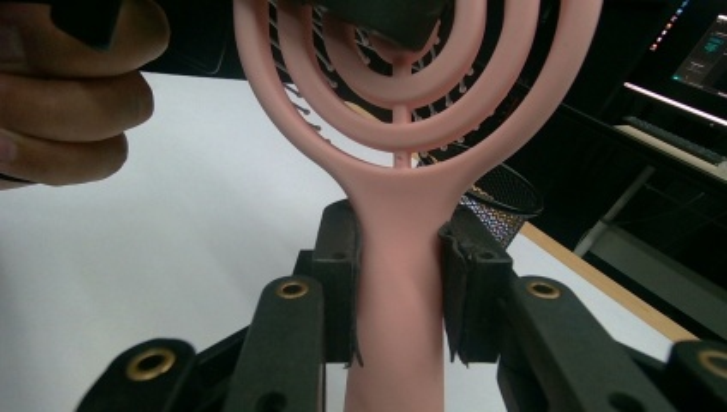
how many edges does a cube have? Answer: 12 edges
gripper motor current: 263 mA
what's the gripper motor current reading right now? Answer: 263 mA
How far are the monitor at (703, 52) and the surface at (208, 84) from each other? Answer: About 153.6 centimetres apart.
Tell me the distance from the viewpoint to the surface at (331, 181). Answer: About 37.6 centimetres from the camera.
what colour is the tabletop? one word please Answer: white
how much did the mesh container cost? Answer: can't tell from a photo
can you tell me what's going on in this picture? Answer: a black two-jaw gripper is holding a pink vented hairbrush by its handle over a white tabletop. part of someone's hand shows at the left, and there's a dark mesh container behind the brush. a screen and keyboard are in the dim background on the right.
